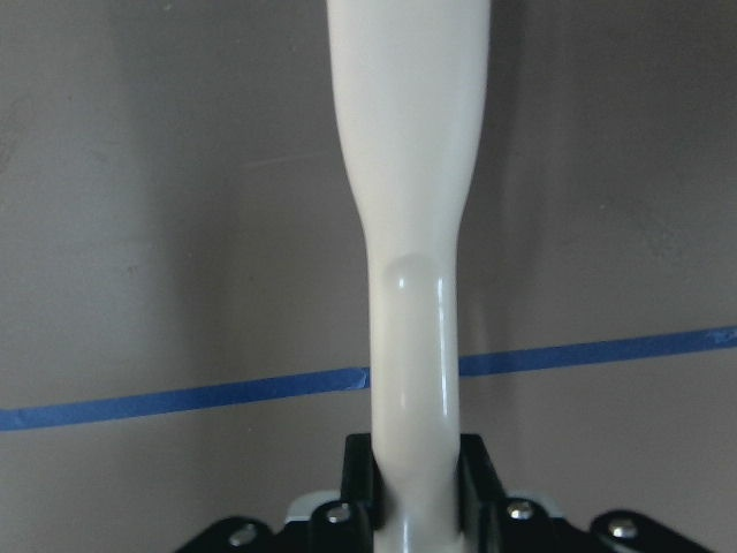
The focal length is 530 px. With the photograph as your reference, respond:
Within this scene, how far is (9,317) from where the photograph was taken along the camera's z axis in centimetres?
21.8

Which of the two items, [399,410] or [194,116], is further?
[194,116]

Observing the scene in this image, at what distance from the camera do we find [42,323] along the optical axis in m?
0.22

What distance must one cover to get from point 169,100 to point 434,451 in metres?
0.15

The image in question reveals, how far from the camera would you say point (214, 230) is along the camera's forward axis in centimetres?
21.1

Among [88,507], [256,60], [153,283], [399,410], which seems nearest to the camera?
[399,410]

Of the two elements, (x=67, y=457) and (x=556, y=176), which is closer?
(x=556, y=176)

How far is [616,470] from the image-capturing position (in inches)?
9.56

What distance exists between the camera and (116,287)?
0.707 feet

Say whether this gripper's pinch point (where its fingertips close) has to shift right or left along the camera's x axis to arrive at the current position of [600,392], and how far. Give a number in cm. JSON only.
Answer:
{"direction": "right", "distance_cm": 8.7}

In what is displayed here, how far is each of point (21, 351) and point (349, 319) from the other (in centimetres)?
13.7

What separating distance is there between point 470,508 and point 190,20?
0.18 meters

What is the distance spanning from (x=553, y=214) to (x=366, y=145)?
0.11 metres

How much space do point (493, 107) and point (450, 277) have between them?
3.67 inches

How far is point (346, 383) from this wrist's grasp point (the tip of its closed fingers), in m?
0.07

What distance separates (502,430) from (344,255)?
0.344 ft

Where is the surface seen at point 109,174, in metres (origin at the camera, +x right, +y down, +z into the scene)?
(-0.100, -0.040, 0.204)

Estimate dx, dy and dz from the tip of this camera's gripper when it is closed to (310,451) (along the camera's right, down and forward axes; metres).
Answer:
(-0.040, 0.019, 0.076)

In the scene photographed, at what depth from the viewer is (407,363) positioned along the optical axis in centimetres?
13.4

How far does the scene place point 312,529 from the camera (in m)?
0.11

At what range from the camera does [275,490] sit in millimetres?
241

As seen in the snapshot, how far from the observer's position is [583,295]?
0.725 ft

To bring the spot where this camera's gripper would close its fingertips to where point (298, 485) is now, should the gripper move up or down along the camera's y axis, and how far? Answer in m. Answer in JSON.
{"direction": "down", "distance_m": 0.036}

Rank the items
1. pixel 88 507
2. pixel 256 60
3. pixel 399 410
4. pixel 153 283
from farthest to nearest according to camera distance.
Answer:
1. pixel 88 507
2. pixel 153 283
3. pixel 256 60
4. pixel 399 410

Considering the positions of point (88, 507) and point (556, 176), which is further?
point (88, 507)

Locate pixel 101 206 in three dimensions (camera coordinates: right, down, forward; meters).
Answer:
(-0.105, -0.028, 0.207)

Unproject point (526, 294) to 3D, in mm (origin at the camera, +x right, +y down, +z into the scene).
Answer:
(64, 6, 220)
